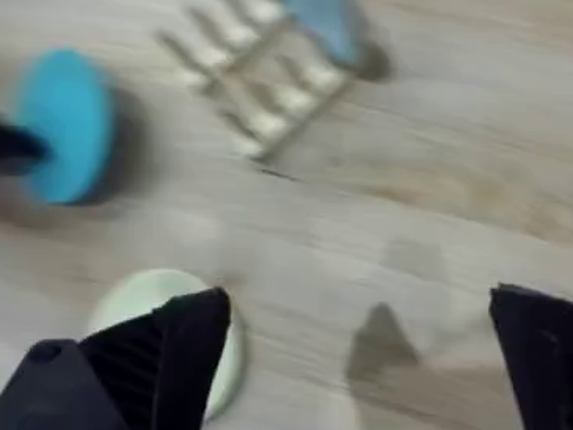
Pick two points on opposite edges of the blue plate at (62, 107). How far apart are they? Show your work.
True span ~ 11.8 cm
Opposite edges: (52, 52), (80, 199)
Apparent span = sqrt((80 - 52)**2 + (199 - 52)**2) = 150 px
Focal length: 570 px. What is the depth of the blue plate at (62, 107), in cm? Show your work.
Depth = focal length * true span / apparent span = 570 * 11.8 / 150 = 44.8 cm
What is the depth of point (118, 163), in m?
0.44
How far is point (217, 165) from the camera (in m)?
0.43
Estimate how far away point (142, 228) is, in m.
0.43
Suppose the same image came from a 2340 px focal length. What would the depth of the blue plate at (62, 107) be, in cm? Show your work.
Depth = focal length * true span / apparent span = 2340 * 11.8 / 150 = 184.1 cm
